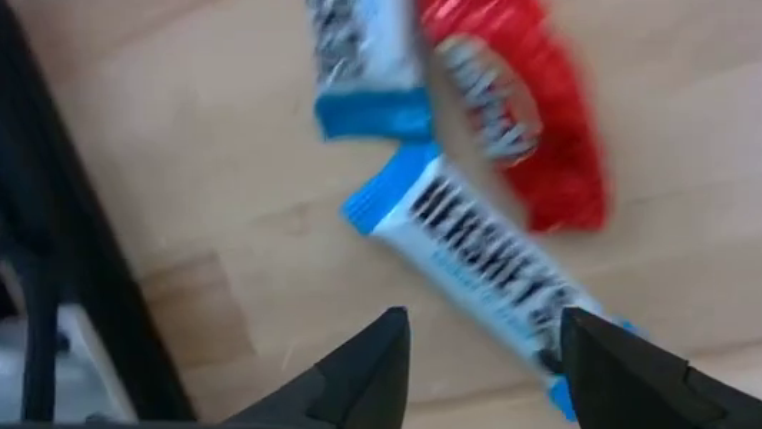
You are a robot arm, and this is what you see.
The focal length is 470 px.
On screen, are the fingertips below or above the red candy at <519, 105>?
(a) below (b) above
(a) below
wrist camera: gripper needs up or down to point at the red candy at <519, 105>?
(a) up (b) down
(a) up
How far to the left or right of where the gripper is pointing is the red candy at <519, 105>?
0.9 centimeters to the right
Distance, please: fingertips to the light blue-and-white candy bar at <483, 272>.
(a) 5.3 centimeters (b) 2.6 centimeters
(b) 2.6 centimeters
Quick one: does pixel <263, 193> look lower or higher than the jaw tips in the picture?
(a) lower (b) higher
(b) higher
